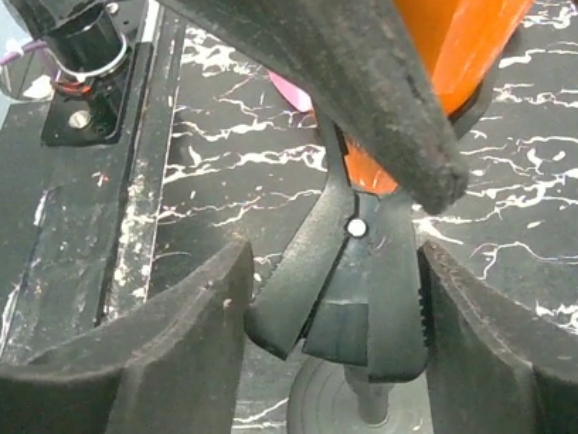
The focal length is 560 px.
Report the depth value at the spot at <173, 265>. (in centimetres) A rough figure will do.
Answer:
43
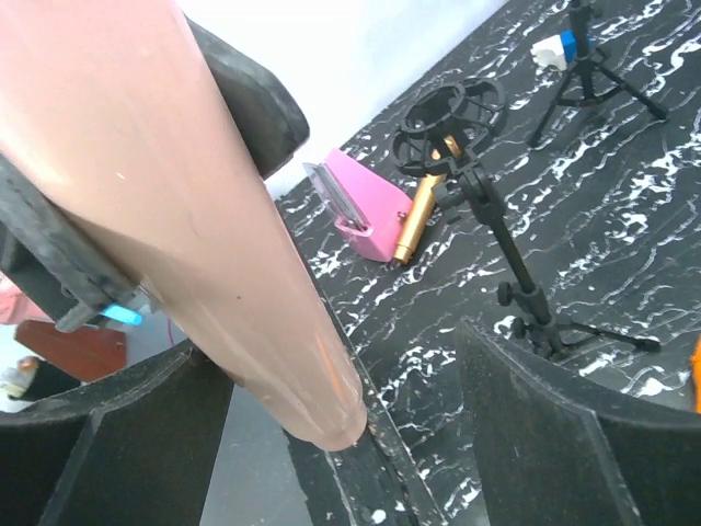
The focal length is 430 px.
Report the depth value at the spot at <33, 138>. (in centimetres) A rough figure will do.
Answer:
6
